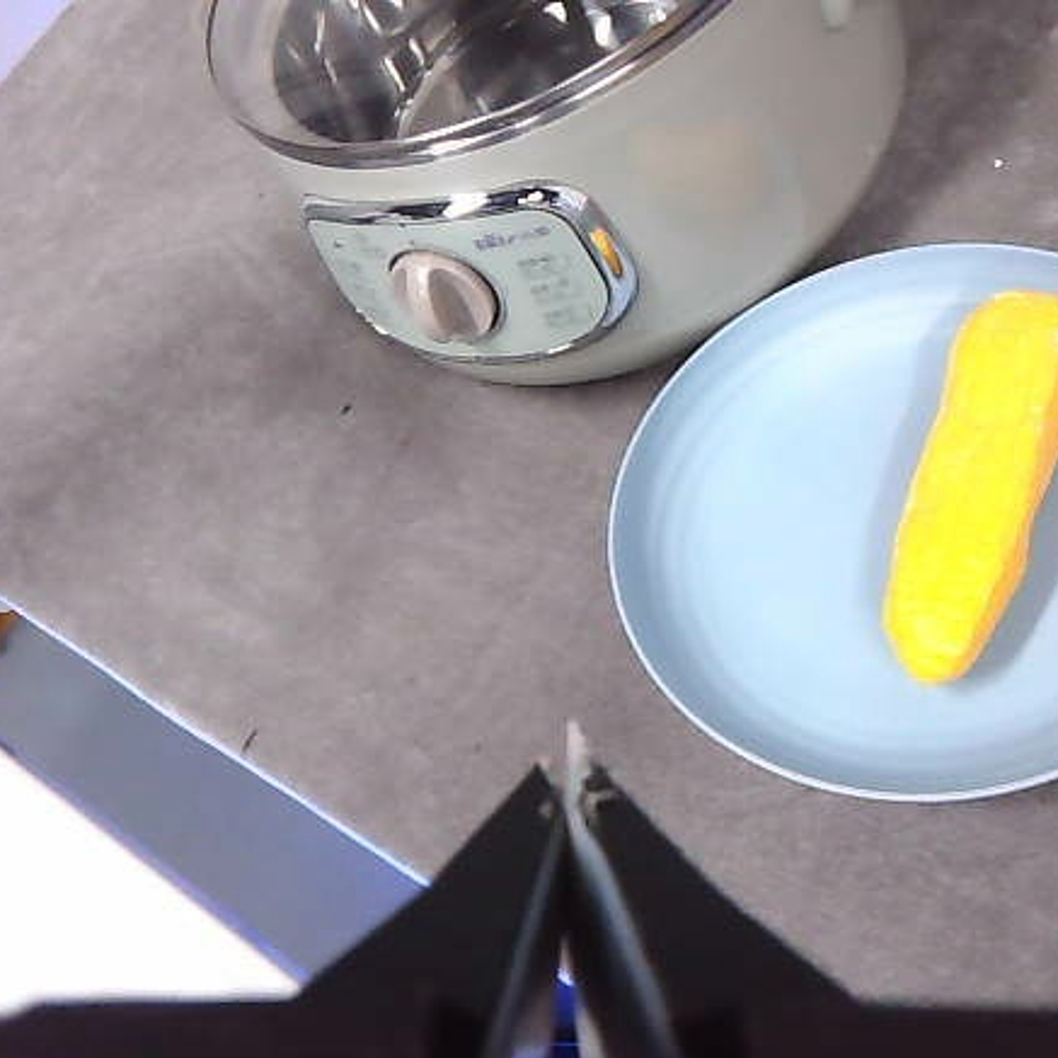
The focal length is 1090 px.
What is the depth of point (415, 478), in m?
0.46
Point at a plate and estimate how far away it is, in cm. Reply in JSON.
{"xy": [768, 466], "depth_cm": 39.2}
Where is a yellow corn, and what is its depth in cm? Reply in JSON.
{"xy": [1020, 352], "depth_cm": 33.7}
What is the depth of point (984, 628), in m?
0.31
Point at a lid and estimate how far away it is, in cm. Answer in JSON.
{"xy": [337, 83], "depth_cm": 43.5}
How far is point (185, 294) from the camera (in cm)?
58.1
